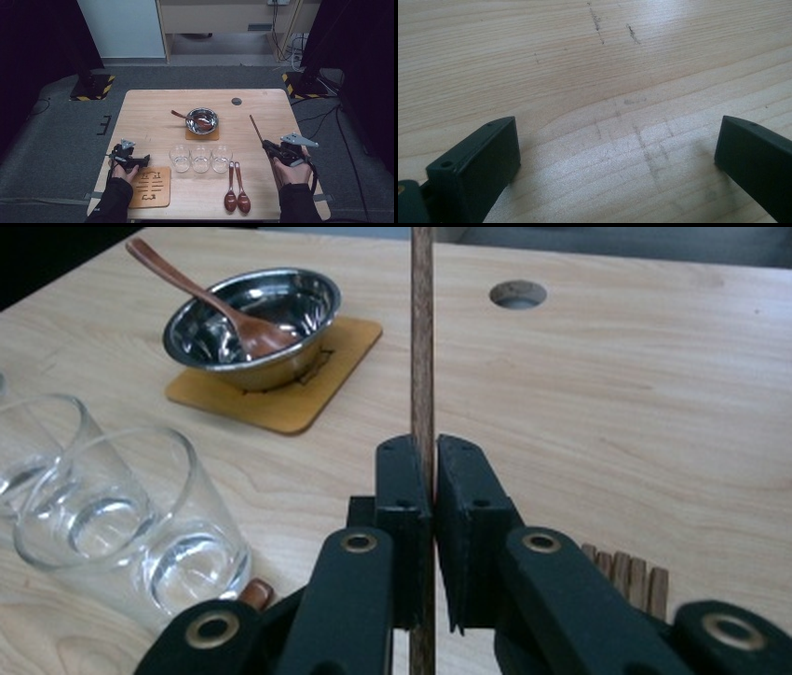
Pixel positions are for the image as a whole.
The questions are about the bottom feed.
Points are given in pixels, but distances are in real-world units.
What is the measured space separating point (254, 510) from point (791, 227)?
2.066 metres

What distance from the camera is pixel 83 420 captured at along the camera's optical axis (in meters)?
0.210

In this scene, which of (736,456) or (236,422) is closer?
(736,456)

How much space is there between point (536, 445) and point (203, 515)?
0.639ft

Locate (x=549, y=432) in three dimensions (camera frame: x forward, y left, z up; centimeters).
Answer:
(28.2, -9.8, 1.2)

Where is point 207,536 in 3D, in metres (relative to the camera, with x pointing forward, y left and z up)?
(0.198, 0.085, -0.039)

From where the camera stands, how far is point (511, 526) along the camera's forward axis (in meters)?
0.076

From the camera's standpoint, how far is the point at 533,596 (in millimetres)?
61

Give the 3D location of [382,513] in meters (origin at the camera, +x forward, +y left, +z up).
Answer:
(0.076, 0.002, -0.011)

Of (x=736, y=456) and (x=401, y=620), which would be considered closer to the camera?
(x=401, y=620)

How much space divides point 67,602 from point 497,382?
0.300m

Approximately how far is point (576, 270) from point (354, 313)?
0.209 m

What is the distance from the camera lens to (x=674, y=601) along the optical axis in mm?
208

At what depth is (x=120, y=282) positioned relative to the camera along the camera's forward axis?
507 millimetres

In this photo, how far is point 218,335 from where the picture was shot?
0.347m

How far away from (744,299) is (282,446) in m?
0.377

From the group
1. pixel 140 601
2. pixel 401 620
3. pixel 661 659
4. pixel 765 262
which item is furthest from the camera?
pixel 765 262

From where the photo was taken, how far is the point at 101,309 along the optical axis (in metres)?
0.467

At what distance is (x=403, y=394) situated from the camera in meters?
0.322

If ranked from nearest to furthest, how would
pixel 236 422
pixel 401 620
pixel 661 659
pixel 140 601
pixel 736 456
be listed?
pixel 661 659 → pixel 401 620 → pixel 140 601 → pixel 736 456 → pixel 236 422

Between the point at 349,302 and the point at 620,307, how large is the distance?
0.237 metres

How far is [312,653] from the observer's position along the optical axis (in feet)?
0.162

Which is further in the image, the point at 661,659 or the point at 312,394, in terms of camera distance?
the point at 312,394
